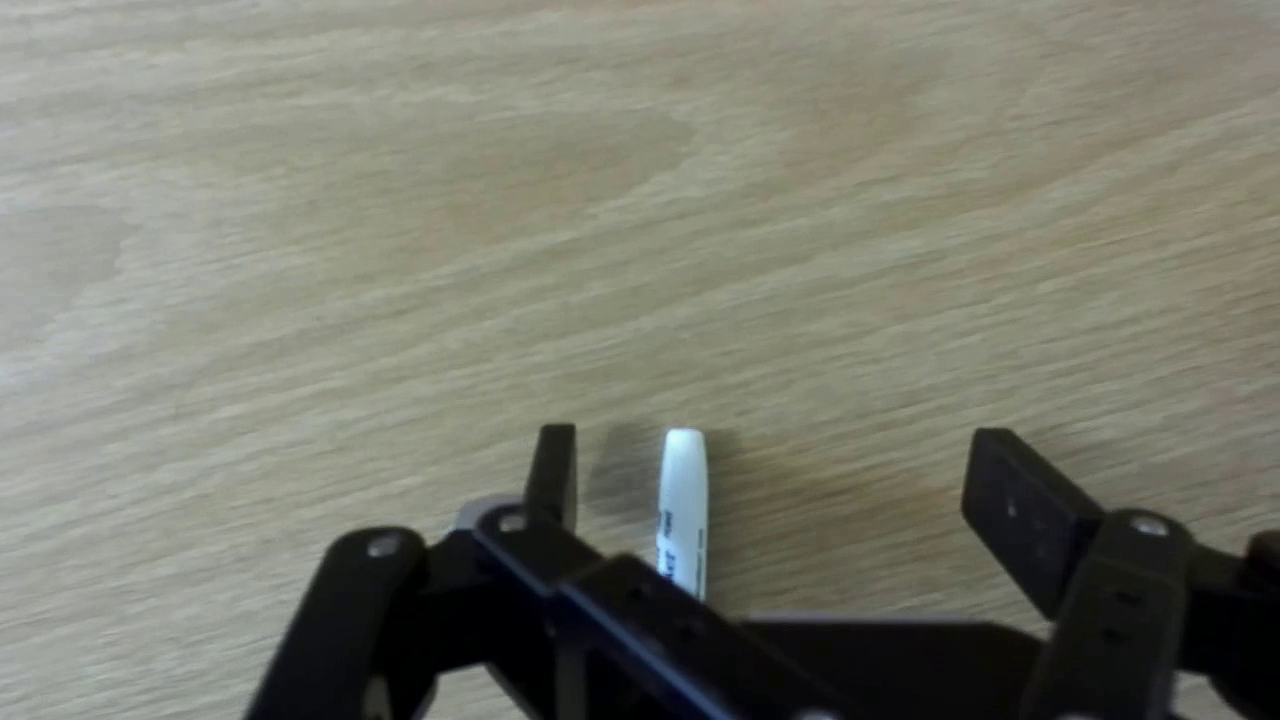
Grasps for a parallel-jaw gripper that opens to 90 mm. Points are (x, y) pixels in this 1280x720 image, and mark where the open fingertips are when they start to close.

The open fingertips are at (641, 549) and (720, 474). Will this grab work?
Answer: No

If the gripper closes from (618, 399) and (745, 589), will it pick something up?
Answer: No

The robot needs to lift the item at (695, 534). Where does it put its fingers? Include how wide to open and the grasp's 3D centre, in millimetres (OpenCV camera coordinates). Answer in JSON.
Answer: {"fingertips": [[612, 500], [750, 502]], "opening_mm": 33, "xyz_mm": [10, 32, 173]}

